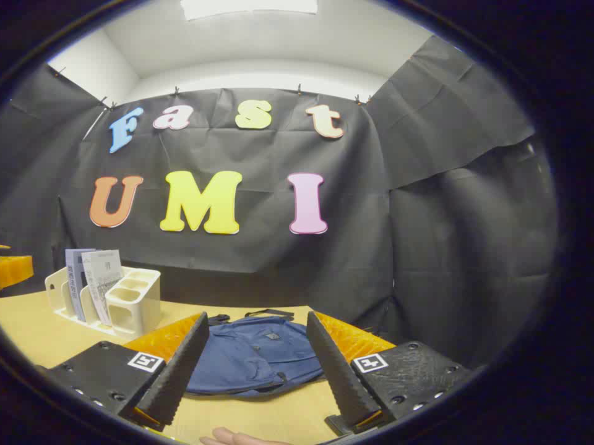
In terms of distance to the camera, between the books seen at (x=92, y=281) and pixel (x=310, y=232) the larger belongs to pixel (x=310, y=232).
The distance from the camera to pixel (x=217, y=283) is 74.4 cm.
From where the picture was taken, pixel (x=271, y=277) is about 79.6 cm away.
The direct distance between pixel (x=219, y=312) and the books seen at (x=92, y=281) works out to 50.4 cm.
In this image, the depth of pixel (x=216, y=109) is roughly 91.8 cm.
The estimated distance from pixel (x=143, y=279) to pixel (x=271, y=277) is 49.2 cm.
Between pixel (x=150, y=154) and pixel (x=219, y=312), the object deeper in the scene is pixel (x=150, y=154).
